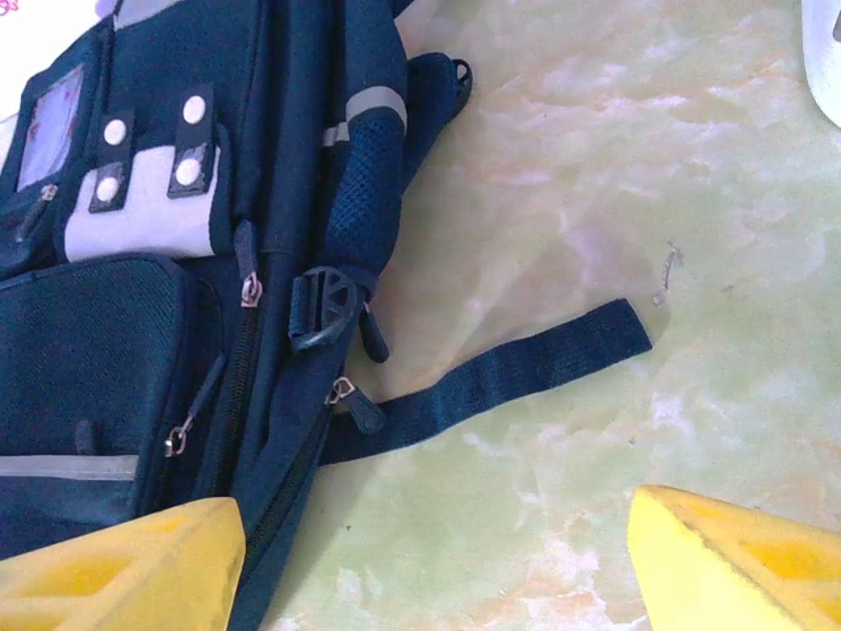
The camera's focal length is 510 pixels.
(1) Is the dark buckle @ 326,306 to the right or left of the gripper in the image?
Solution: Left
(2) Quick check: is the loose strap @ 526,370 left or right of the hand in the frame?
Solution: Right
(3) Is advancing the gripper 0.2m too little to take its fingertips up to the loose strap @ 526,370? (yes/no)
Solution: No
